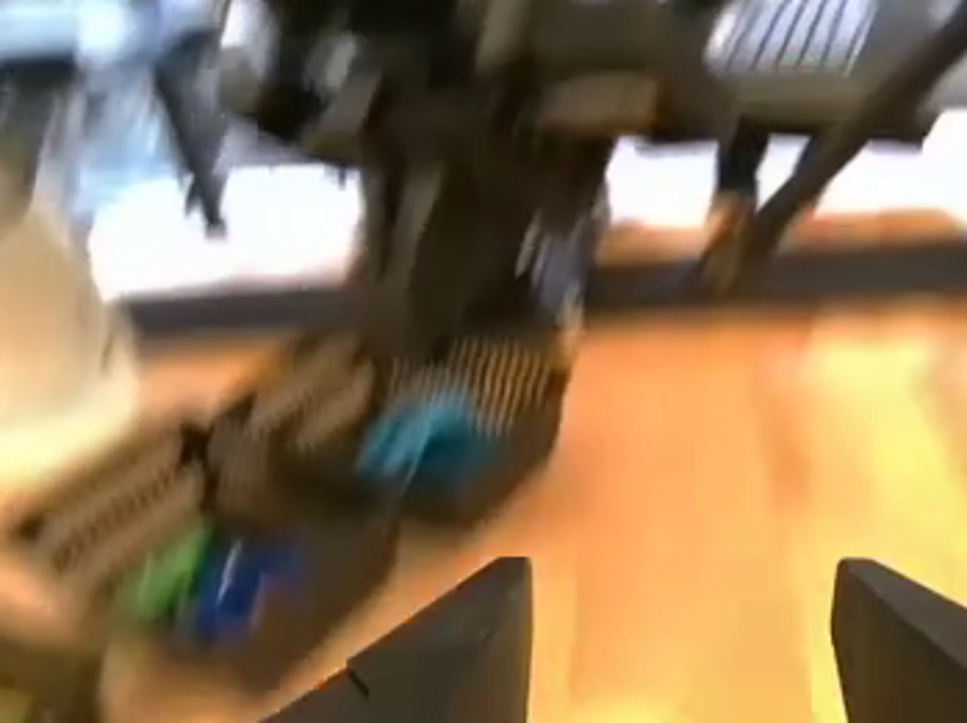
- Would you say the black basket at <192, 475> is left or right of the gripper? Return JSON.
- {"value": "left"}
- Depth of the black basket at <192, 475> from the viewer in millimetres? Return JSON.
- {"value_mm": 461}
